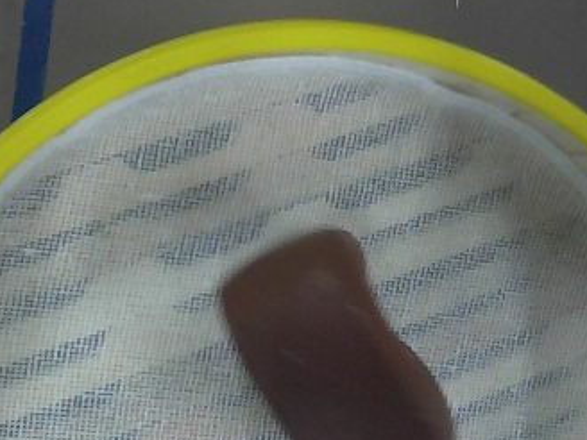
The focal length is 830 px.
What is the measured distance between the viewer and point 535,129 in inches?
8.76

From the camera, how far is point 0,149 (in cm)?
17.8

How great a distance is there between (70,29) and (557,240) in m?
0.18

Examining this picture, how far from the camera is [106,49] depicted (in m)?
0.29

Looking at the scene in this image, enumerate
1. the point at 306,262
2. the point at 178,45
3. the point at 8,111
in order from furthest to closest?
the point at 8,111, the point at 306,262, the point at 178,45

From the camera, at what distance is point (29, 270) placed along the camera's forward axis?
0.685 feet

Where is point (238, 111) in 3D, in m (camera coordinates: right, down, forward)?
(-0.014, -0.028, 0.216)

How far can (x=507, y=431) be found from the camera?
0.24m

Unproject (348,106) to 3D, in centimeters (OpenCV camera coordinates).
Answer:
(1.5, -3.1, 22.4)

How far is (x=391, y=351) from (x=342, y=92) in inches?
2.74

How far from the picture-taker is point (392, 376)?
21.9 cm

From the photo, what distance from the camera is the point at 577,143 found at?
21.5cm

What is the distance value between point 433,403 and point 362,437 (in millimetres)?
21

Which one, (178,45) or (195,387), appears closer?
(178,45)

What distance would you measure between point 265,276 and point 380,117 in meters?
0.05

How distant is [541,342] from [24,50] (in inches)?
7.71

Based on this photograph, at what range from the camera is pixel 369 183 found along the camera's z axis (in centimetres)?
23.0

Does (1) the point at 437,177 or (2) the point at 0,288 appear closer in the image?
(2) the point at 0,288

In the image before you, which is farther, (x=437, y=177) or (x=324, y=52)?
(x=437, y=177)

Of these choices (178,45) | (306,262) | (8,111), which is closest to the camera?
(178,45)

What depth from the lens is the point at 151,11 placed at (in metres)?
0.30

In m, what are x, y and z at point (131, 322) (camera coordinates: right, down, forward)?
(-0.043, 0.027, 0.219)

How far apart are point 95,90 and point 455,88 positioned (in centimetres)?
9.2
